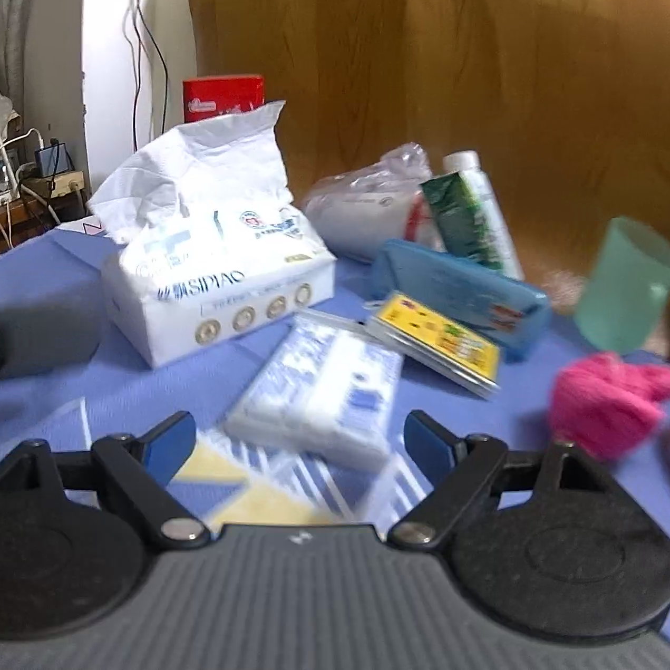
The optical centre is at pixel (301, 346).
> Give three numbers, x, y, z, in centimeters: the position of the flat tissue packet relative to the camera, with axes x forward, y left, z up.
19.0, -1.3, -3.6
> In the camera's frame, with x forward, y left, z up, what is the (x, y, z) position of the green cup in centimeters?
22.3, -25.9, 2.9
